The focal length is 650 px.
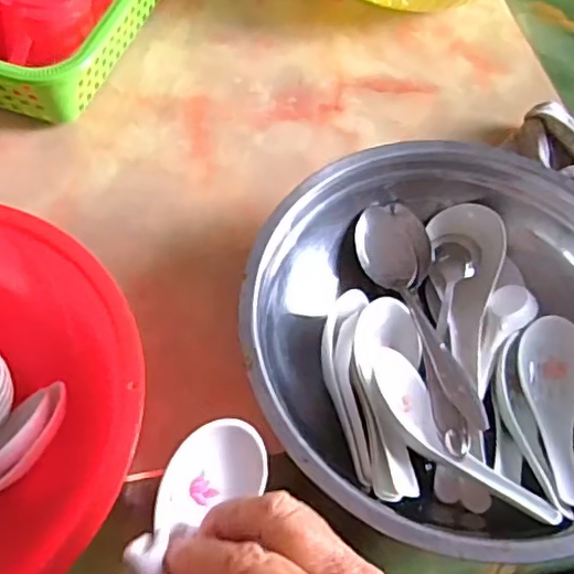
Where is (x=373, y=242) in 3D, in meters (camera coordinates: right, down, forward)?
(0.060, -0.031, 0.448)

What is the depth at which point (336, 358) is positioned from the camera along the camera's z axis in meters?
0.403

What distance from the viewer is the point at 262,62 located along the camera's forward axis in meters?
0.568

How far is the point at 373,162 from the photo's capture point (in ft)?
1.429

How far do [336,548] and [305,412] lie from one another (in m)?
0.138

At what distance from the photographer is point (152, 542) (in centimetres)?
26.1

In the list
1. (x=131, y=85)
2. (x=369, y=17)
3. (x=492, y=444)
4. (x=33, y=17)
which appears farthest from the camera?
(x=369, y=17)

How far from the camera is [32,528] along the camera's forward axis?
0.358m

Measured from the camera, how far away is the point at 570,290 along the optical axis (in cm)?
42.9

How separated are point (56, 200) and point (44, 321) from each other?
0.128 m

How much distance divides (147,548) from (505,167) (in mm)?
334

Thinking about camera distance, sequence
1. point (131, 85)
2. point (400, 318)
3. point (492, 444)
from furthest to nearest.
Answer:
point (131, 85), point (400, 318), point (492, 444)

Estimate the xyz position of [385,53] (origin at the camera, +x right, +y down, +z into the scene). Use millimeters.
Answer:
(89, -212, 589)

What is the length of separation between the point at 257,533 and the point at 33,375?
0.204 meters

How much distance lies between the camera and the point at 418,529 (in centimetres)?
31.7

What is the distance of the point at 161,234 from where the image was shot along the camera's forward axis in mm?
470

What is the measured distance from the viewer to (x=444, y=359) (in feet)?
1.318

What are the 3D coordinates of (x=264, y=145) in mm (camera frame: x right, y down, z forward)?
(-18, -114, 524)

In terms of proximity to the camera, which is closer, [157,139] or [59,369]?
[59,369]

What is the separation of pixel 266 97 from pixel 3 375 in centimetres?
31.1

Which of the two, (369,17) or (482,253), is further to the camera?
(369,17)

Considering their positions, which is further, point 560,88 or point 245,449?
point 560,88

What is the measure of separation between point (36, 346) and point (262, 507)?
0.202 m
